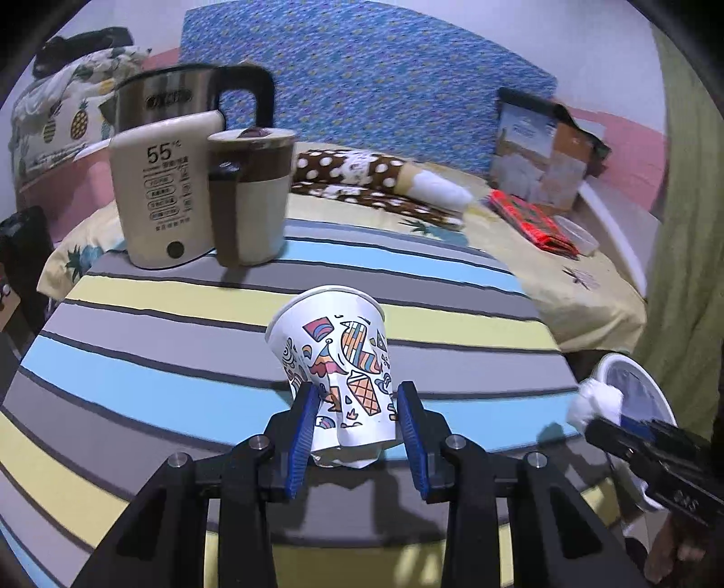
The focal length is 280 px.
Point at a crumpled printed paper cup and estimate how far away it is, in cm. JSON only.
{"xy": [337, 362], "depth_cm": 11.9}
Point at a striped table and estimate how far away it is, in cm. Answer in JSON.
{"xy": [159, 362], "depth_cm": 17.1}
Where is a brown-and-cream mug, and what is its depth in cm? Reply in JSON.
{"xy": [251, 195], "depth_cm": 21.4}
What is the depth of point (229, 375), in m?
0.180
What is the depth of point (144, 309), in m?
0.203
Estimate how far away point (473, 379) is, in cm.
21.4
